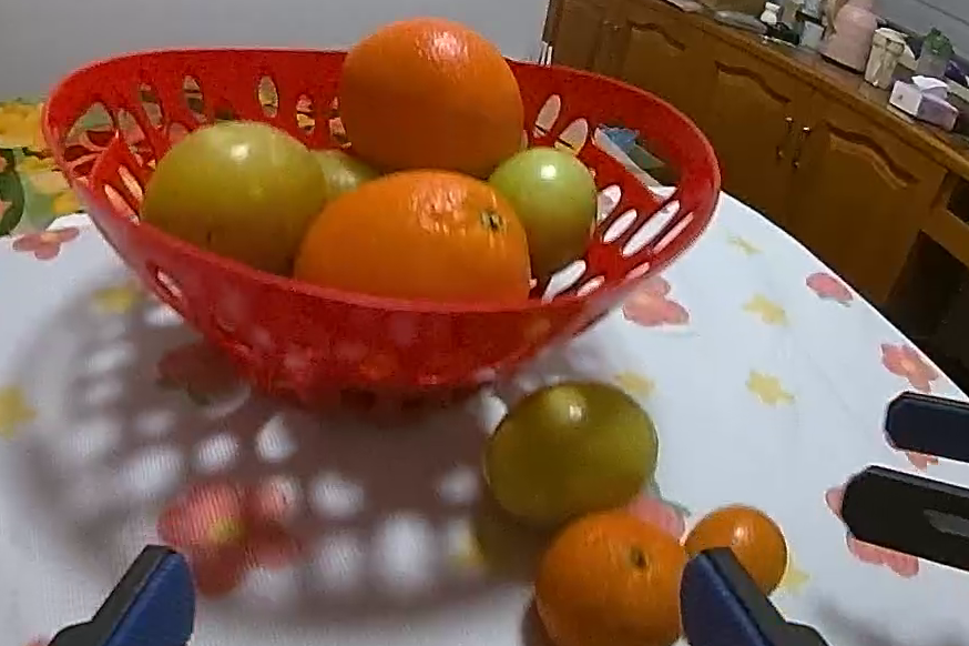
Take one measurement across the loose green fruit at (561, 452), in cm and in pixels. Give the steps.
Actual size ~ 5.6 cm
Opposite edges: (484, 482), (652, 419)
Apparent size = sqrt((652 - 484)**2 + (482 - 419)**2) = 179 px
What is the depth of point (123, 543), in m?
0.189
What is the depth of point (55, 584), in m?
0.173
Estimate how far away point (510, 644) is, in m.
0.187
